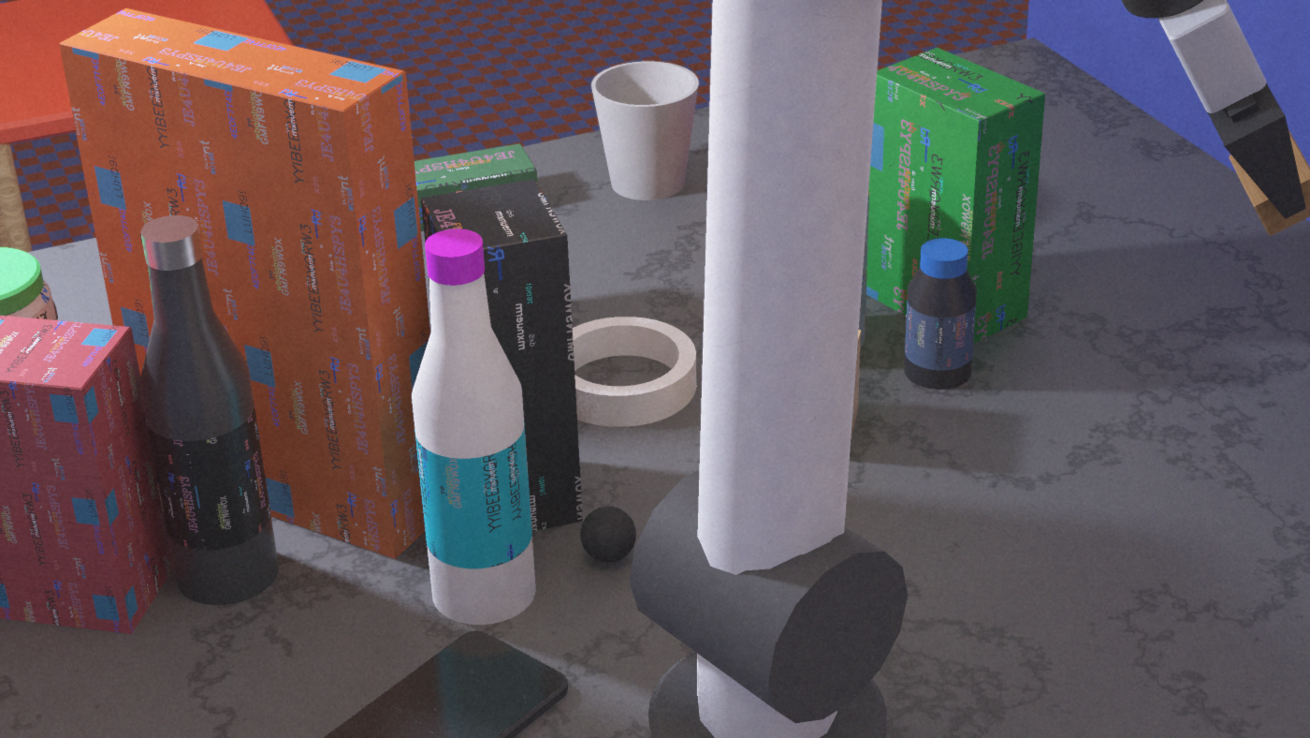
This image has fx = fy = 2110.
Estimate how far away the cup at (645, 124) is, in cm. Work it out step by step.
Real size: about 11.0 cm
Endpoints: (645, 62), (645, 199)
Apparent size = 199 - 62 = 137 px
Distance from the camera = focal length * real size / apparent size = 2110 * 11.0 / 137 = 169.4 cm
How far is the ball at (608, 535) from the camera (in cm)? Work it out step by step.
Real size: about 3.2 cm
Endpoints: (608, 507), (608, 562)
Apparent size = 562 - 507 = 55 px
Distance from the camera = focal length * real size / apparent size = 2110 * 3.2 / 55 = 122.8 cm
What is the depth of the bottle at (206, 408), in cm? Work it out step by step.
Real size: about 5.9 cm
Endpoints: (146, 418), (253, 401)
Apparent size = sqrt((253 - 146)^2 + (418 - 401)^2) = 108 px
Distance from the camera = focal length * real size / apparent size = 2110 * 5.9 / 108 = 115.3 cm
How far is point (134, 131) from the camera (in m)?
1.184
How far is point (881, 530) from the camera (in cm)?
126.5
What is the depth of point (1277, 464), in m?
1.312
